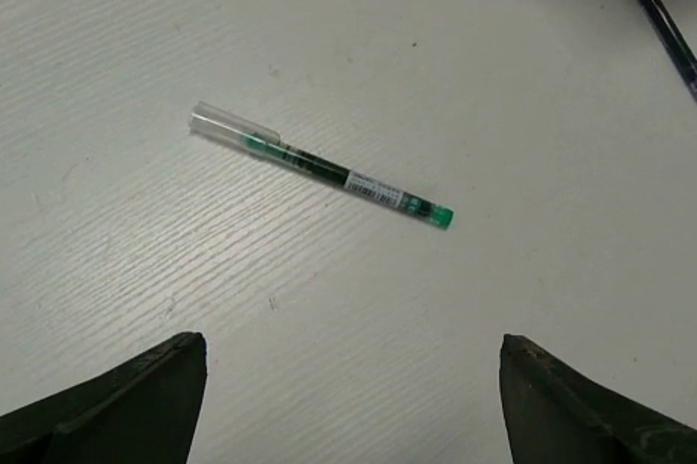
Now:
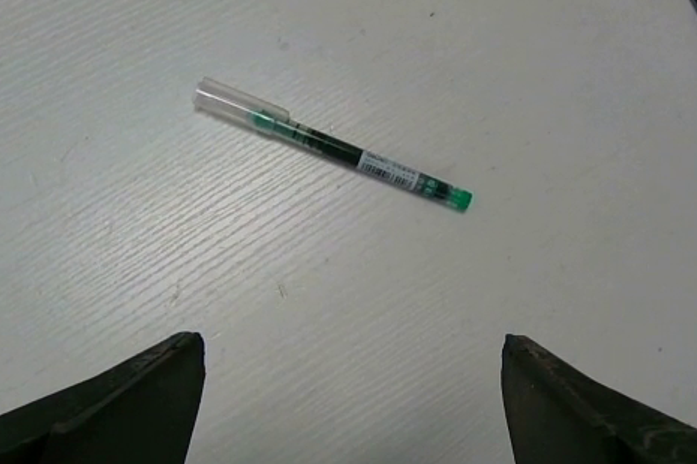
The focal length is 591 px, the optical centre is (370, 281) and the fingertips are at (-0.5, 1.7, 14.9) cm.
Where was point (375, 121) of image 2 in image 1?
[361, 144]
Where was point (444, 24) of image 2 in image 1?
[426, 53]
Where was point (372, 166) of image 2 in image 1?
[358, 186]
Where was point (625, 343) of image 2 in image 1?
[603, 354]
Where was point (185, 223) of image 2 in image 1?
[180, 239]
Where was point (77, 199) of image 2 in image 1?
[77, 217]
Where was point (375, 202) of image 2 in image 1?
[361, 220]
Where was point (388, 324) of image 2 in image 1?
[375, 335]
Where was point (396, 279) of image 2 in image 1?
[382, 292]
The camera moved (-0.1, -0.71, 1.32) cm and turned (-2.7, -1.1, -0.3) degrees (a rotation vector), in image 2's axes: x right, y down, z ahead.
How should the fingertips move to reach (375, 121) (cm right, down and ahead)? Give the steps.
In image 1: (361, 144)
Lens distortion: small
Without the rotation = (361, 144) rotated by (2.7, 1.1, 0.3) degrees = (373, 114)
Disparity in y = 114 - 121 = -7 px, too small to triangulate
Depth by eye ~ 29.4 cm
Right of the camera = (x - centre x) * depth / focal length = (375 - 370) * 29.4 / 591 = 0.2 cm
Down from the camera = (y - centre y) * depth / focal length = (121 - 281) * 29.4 / 591 = -8.0 cm
From the fingertips = (right, down, depth) - fingertips = (0.2, -8.0, 29.4) - (-0.5, 1.7, 14.9) = (0.7, -9.7, 14.5) cm
Would the fingertips close on that exact spot? no
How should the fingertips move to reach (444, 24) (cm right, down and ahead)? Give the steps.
In image 1: (426, 53)
Lens distortion: small
Without the rotation = (426, 53) rotated by (2.7, 1.1, 0.3) degrees = (440, 20)
Disparity in x = 440 - 444 = -4 px, too small to triangulate
Depth by eye ~ 30.6 cm
Right of the camera = (x - centre x) * depth / focal length = (444 - 370) * 30.6 / 591 = 3.8 cm
Down from the camera = (y - centre y) * depth / focal length = (24 - 281) * 30.6 / 591 = -13.3 cm
From the fingertips = (right, down, depth) - fingertips = (3.8, -13.3, 30.6) - (-0.5, 1.7, 14.9) = (4.3, -15.0, 15.7) cm
Would the fingertips close on that exact spot? no
